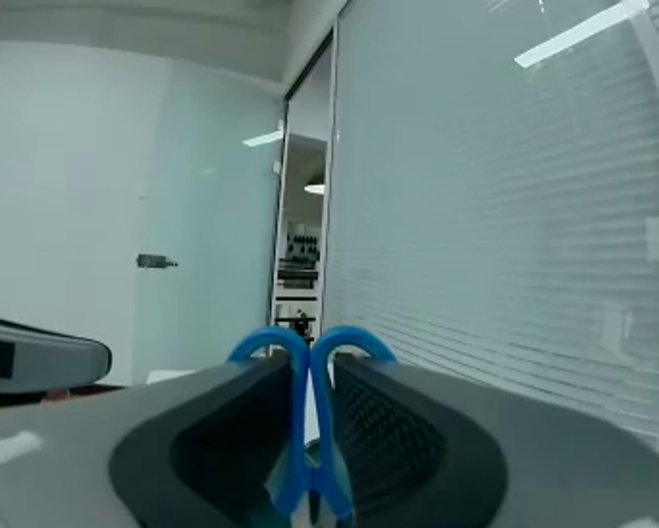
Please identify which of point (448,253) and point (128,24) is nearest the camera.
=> Point (448,253).
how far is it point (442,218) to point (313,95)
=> About 185 cm.
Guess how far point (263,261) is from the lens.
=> About 212 cm.
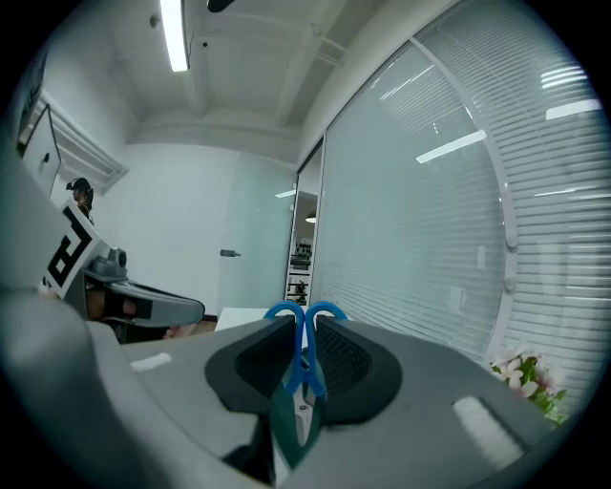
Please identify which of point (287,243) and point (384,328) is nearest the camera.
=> Point (384,328).
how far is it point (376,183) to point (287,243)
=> About 163 cm.
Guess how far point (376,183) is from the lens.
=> About 67 cm.
